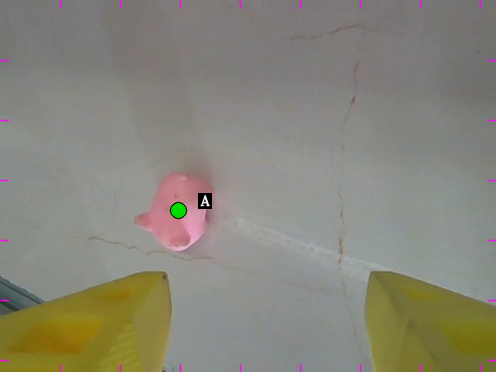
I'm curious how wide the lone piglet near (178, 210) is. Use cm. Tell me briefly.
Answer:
The lone piglet near (178, 210): about 3.4 centimetres.
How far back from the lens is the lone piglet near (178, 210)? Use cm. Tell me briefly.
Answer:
Around 23.2 centimetres.
